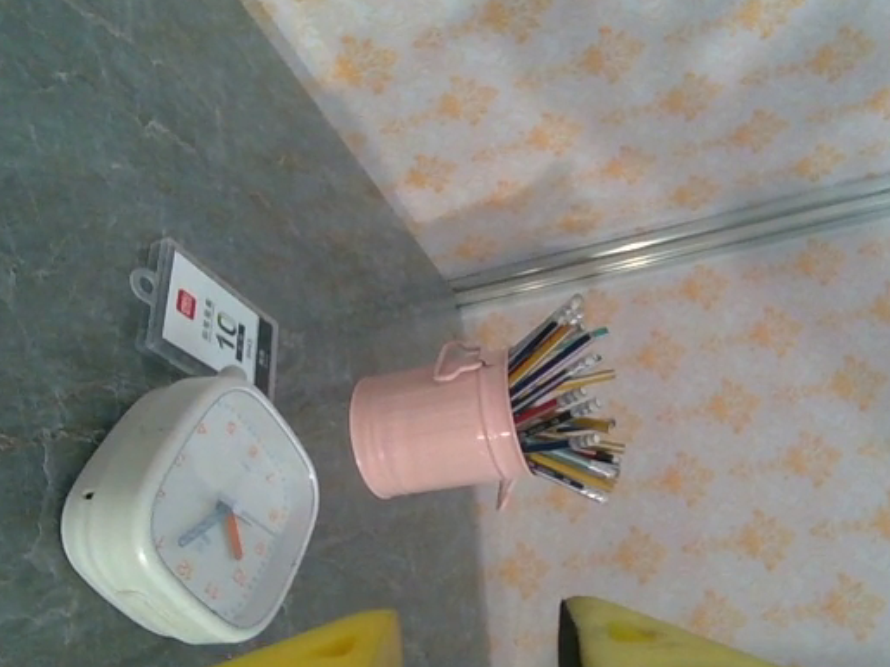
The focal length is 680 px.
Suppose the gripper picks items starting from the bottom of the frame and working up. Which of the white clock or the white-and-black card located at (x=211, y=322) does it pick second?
the white-and-black card
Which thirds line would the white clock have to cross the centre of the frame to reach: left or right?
right
